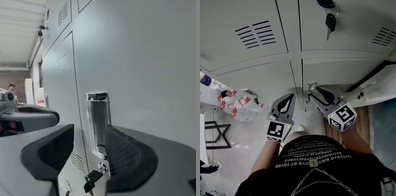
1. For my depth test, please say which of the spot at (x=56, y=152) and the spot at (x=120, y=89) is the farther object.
the spot at (x=120, y=89)
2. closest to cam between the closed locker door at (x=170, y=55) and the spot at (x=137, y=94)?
the closed locker door at (x=170, y=55)
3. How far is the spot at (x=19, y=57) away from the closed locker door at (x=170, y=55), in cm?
about 479.3 centimeters
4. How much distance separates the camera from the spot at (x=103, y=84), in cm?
about 13.1 centimeters
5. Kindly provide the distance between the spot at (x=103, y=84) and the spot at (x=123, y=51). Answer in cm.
about 5.4 centimeters
